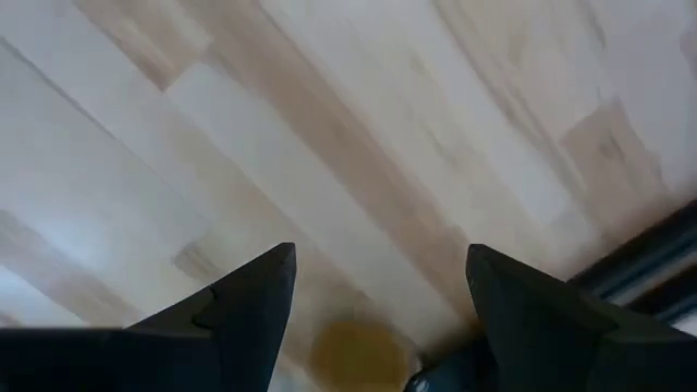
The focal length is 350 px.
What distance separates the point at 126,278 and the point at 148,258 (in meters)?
0.02

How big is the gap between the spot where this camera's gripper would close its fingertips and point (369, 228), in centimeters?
14.1

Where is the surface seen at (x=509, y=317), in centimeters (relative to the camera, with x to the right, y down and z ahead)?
(3.8, 2.8, 8.3)

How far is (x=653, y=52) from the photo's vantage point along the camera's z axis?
21.8 cm

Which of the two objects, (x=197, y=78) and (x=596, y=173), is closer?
(x=197, y=78)

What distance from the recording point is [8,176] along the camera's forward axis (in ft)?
0.74

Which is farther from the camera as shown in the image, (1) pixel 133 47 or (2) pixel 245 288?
(1) pixel 133 47

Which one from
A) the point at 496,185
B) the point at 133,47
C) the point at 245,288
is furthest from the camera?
the point at 496,185

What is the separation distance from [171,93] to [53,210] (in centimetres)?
11.8

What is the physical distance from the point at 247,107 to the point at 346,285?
14.4 cm

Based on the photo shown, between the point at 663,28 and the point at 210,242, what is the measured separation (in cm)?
32.0

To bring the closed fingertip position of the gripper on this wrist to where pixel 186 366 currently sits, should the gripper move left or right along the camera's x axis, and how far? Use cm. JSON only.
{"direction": "left", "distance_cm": 3.3}

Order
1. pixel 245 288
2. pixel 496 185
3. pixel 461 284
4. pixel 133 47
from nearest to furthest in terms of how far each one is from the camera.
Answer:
pixel 245 288, pixel 133 47, pixel 496 185, pixel 461 284

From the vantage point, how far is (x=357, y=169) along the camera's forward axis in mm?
235

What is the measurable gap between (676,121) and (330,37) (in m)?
0.23

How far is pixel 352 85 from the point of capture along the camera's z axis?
0.22 m

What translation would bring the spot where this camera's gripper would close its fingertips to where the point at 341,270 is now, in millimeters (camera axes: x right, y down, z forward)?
(-17, 35, 151)

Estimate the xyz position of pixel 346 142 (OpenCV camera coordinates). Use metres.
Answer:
(-0.002, -0.036, 0.228)

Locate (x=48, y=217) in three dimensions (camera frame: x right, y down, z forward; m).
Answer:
(-0.203, 0.013, 0.236)

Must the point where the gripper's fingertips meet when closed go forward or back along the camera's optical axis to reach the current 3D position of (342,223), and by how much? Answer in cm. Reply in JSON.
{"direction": "forward", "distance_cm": 13.8}

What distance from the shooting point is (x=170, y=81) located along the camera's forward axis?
0.21 meters

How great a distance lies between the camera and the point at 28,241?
241mm

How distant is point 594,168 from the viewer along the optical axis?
24.2cm

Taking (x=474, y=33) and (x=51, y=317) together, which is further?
(x=51, y=317)

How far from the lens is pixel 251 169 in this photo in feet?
0.76

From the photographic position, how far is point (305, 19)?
20.3 centimetres

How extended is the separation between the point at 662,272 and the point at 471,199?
15.5 centimetres
